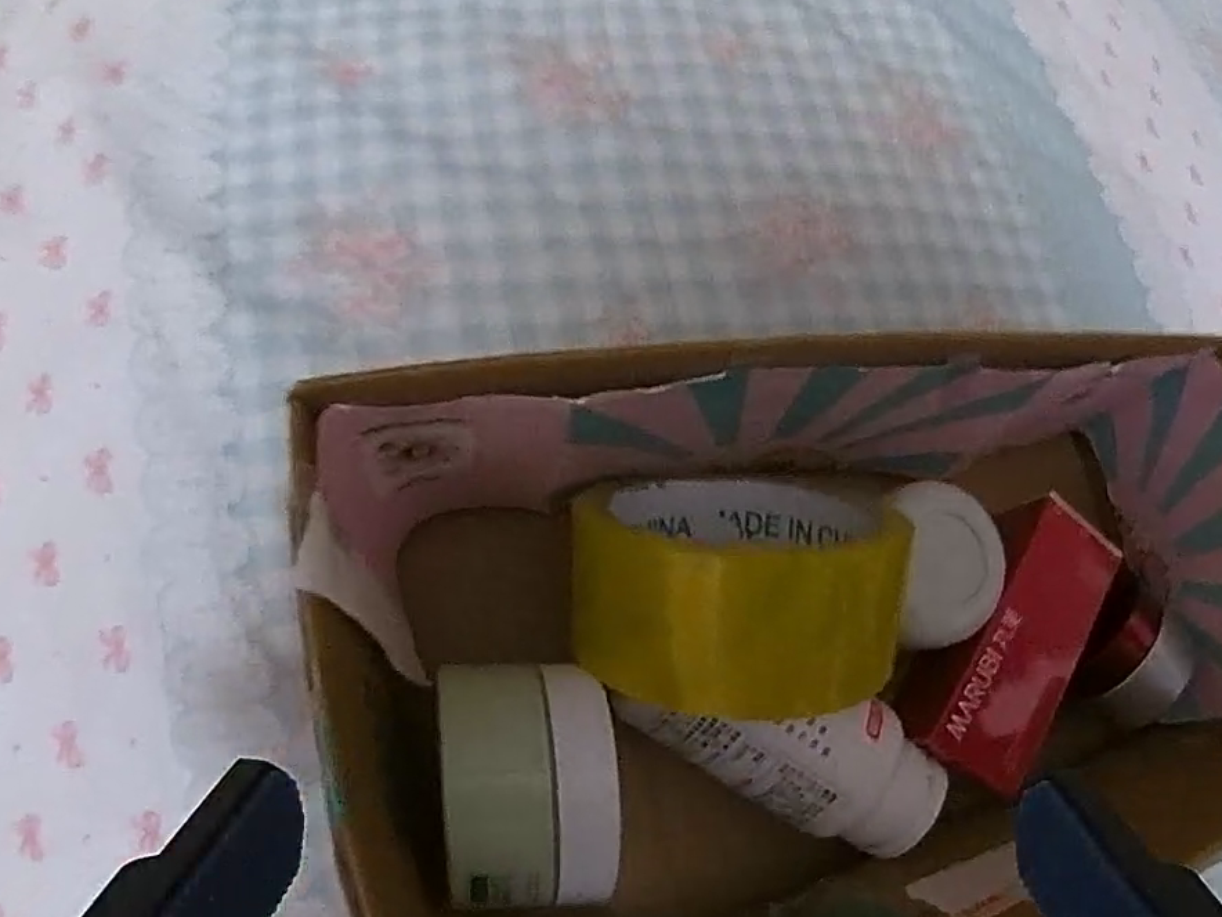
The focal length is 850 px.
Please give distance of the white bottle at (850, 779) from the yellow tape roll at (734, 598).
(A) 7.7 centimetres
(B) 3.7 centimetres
(A)
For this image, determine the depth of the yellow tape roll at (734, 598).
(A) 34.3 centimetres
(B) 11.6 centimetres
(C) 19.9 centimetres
(C)
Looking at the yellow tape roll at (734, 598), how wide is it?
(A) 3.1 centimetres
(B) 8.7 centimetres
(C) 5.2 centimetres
(B)
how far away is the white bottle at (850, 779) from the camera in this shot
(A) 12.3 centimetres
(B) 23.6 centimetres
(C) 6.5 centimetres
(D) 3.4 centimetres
(B)
